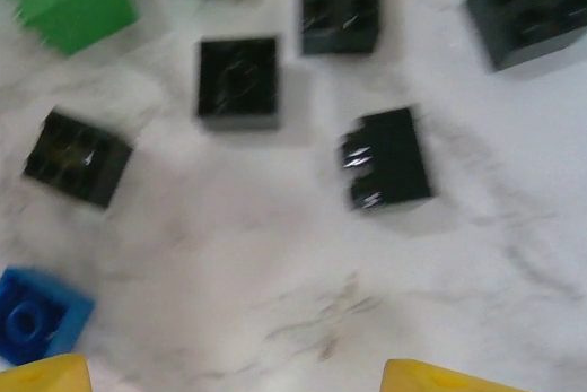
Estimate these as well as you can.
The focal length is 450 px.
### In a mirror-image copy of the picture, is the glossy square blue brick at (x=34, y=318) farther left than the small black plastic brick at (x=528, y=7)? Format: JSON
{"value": "no"}

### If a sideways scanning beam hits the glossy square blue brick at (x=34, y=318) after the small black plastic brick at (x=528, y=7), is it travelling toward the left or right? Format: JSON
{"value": "left"}

